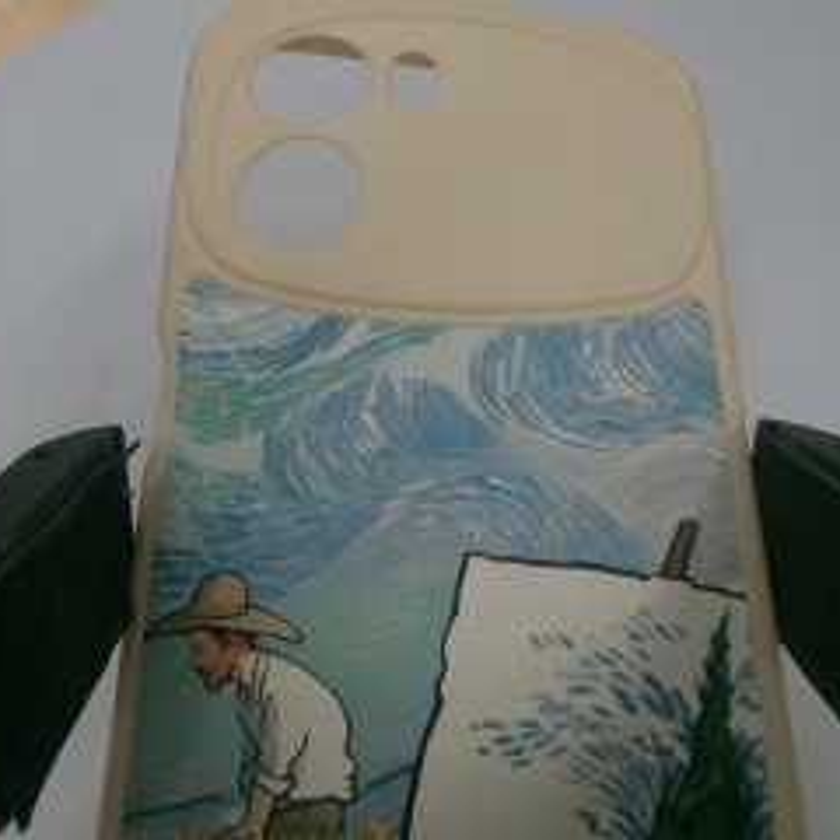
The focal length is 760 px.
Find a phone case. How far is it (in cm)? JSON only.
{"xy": [453, 652], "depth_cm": 7.6}
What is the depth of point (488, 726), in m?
0.074
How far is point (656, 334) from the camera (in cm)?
8.7
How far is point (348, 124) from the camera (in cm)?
9.7
